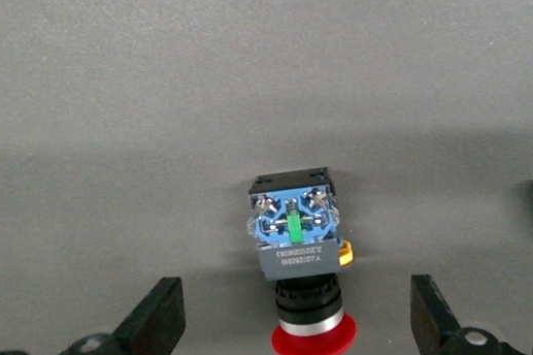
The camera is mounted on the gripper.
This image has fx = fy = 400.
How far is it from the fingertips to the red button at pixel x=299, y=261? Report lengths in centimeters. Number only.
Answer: 1.7
